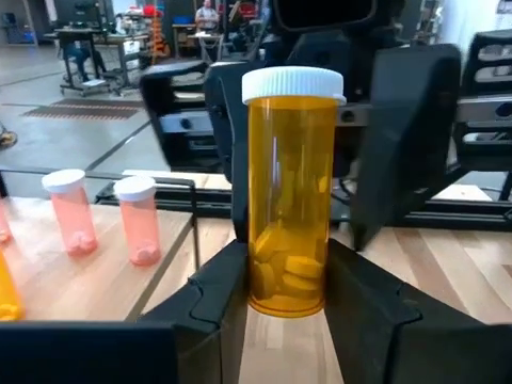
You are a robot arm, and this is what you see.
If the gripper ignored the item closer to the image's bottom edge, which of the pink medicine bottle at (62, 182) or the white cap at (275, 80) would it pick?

The white cap.

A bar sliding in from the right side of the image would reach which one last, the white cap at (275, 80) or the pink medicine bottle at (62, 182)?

The pink medicine bottle.

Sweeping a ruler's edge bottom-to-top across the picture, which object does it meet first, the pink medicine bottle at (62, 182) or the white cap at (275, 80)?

The pink medicine bottle.

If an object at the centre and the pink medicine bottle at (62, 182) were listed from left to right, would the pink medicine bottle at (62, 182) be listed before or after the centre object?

Before.

